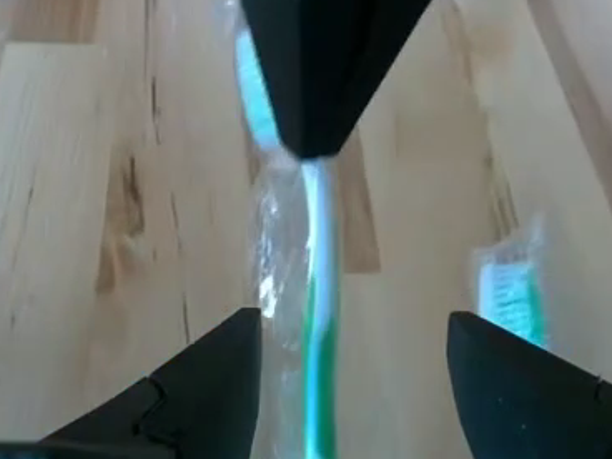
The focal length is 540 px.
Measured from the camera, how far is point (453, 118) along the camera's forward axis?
0.207 metres

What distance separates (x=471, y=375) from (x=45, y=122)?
6.55 inches

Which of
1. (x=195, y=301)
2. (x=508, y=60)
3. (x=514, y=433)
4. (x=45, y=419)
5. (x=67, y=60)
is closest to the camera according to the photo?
(x=514, y=433)

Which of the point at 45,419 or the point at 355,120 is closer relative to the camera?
the point at 355,120

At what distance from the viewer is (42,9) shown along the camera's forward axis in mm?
217

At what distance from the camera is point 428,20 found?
0.768 ft

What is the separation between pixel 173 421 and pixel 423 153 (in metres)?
0.156

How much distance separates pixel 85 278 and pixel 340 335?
3.09 inches

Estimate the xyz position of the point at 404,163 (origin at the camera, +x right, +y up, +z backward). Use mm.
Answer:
(35, 23, -194)

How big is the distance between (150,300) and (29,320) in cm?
3.5

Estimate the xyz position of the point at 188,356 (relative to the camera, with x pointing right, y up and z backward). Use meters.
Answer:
(-0.018, -0.020, -0.082)

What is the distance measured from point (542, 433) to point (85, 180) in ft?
0.515

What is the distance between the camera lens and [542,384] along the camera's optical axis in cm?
7.3

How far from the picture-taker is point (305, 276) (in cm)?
16.7

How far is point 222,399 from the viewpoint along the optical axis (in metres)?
0.074

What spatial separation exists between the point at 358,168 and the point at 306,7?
0.106 metres

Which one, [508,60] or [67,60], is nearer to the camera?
[67,60]

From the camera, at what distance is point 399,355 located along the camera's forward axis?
15.9 cm

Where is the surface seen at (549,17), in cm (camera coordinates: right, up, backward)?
(10.9, 9.5, -24.3)

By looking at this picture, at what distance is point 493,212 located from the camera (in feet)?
0.615

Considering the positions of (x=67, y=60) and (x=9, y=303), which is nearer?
(x=9, y=303)

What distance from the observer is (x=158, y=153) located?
187mm

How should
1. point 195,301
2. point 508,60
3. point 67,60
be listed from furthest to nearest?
point 508,60 > point 67,60 > point 195,301
